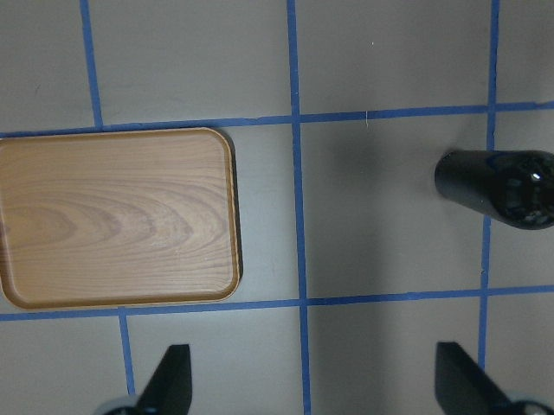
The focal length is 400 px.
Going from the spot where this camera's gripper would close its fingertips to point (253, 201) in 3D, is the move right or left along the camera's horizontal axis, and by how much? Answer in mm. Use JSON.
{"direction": "left", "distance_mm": 47}

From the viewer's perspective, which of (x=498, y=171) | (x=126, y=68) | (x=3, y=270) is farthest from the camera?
(x=3, y=270)

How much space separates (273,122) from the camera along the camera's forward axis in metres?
0.495

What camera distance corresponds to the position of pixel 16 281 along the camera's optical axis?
52.6 centimetres

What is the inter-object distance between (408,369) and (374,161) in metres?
0.293

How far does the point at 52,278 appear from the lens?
0.526 m

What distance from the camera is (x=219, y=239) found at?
51.9cm

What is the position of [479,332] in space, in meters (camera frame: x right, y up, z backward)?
(0.272, -0.172, -0.545)

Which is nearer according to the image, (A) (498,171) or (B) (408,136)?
(A) (498,171)

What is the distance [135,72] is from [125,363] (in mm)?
386

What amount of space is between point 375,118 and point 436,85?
0.084 m

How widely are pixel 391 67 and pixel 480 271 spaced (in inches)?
11.46

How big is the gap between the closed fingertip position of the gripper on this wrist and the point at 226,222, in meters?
0.366

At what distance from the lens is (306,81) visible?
1.598ft

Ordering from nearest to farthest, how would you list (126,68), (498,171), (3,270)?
1. (498,171)
2. (126,68)
3. (3,270)

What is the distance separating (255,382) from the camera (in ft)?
1.823

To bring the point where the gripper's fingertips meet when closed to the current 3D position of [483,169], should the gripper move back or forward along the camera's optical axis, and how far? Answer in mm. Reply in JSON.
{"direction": "forward", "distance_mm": 227}

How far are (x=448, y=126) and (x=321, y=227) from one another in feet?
0.664

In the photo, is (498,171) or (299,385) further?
(299,385)

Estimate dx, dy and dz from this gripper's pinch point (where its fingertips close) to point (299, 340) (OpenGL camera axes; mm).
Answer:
(14, -123, -384)

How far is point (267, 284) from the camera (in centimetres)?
53.1

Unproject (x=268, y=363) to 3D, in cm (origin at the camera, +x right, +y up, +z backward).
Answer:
(-1.7, -21.6, -55.1)

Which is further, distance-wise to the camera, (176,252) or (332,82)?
(176,252)

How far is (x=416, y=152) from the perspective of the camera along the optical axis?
1.650 feet

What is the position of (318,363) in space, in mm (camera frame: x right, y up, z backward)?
(53, -216, -551)

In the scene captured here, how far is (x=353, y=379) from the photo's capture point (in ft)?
1.823

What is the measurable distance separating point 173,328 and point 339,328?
8.85 inches
